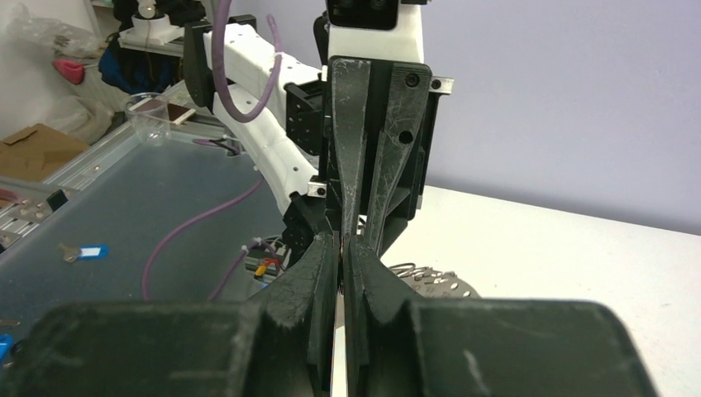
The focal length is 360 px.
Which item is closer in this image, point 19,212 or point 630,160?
point 19,212

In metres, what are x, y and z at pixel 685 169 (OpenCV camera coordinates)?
(0.602, -0.050, 0.632)

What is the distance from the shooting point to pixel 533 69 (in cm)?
58.1

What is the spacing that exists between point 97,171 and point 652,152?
3.388 ft

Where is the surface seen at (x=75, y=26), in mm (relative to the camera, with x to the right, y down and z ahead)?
(-1588, -997, 2066)

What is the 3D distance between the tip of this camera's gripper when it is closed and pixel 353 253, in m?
0.034

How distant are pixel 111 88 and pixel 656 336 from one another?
256.8cm

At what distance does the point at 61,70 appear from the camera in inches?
80.90

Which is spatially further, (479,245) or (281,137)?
(479,245)

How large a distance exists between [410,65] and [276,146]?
12.22 inches

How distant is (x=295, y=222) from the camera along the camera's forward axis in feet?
1.521

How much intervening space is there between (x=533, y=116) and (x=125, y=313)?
709 mm

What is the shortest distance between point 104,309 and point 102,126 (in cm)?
269.0

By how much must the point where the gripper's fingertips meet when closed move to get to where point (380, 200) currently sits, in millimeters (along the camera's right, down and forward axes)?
(20, -17, 36)

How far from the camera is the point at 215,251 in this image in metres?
0.570

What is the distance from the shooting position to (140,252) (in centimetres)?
55.8

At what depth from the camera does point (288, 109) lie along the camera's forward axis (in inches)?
14.27

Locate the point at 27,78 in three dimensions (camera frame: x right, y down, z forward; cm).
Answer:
(-177.8, -66.5, 196.9)

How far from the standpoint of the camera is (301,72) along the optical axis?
38.7cm

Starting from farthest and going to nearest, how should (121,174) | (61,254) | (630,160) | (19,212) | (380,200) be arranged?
1. (121,174)
2. (630,160)
3. (19,212)
4. (61,254)
5. (380,200)

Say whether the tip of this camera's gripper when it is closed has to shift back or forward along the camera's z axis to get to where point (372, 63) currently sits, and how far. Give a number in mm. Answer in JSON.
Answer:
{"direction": "forward", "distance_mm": 53}

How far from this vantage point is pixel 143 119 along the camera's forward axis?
0.764 m

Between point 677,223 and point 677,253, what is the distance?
9.1 cm

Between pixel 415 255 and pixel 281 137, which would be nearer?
pixel 281 137

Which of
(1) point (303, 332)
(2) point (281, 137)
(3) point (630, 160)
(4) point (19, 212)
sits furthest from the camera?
(3) point (630, 160)

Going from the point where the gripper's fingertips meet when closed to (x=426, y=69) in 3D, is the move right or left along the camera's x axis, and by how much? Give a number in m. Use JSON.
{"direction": "right", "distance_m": 0.047}

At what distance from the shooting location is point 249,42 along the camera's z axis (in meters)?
0.431
